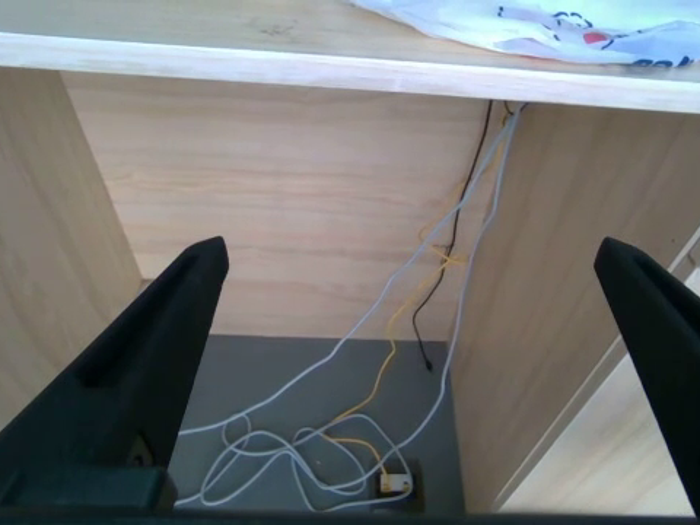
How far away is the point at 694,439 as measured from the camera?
88 millimetres

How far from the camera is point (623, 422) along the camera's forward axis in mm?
554

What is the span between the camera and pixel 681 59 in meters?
0.271

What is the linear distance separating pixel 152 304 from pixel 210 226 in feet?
2.760

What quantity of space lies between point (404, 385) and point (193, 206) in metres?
0.592

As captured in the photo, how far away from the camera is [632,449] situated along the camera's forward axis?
609mm

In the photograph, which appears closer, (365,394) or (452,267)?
(452,267)

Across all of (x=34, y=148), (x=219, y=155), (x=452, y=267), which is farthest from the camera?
(x=452, y=267)

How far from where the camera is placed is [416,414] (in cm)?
105.6

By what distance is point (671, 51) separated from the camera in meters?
0.268

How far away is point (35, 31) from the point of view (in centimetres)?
25.5

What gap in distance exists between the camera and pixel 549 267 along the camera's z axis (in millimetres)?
605

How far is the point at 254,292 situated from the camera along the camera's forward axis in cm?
104.9

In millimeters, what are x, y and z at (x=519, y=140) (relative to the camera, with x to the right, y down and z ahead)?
(252, -180, 705)

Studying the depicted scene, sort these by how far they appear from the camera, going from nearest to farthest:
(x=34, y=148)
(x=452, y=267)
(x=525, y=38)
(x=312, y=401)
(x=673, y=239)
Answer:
(x=525, y=38) < (x=673, y=239) < (x=34, y=148) < (x=452, y=267) < (x=312, y=401)

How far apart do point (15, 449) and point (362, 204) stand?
79.7 centimetres

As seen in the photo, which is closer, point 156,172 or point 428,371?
point 156,172

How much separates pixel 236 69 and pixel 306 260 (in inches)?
28.15

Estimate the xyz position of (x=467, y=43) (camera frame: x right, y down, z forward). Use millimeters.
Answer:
(64, -119, 262)

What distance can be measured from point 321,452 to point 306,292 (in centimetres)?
33.4

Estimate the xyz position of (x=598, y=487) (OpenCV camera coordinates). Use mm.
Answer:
(376, 340, 705)

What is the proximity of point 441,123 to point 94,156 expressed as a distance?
0.555 meters

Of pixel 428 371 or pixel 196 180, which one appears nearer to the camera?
pixel 196 180
